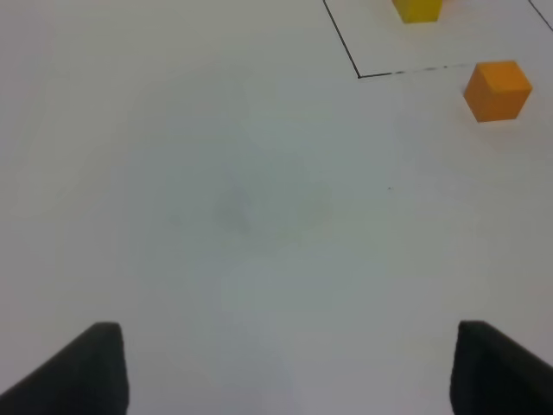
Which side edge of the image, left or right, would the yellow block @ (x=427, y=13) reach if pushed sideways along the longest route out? left
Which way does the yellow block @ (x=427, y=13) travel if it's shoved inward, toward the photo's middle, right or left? left
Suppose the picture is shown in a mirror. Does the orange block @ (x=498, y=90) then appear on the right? no
